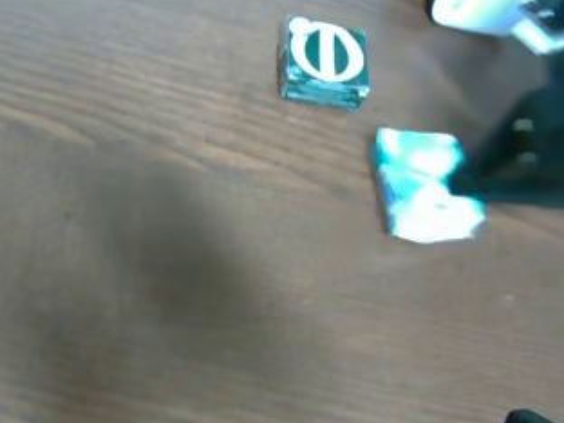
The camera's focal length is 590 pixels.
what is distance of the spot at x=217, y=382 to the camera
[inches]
About 12.8 inches.

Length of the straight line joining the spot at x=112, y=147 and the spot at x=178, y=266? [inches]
Just about 3.7 inches.

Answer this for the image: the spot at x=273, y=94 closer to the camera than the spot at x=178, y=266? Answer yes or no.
no

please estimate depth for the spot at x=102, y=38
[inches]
16.6 inches, roughly.

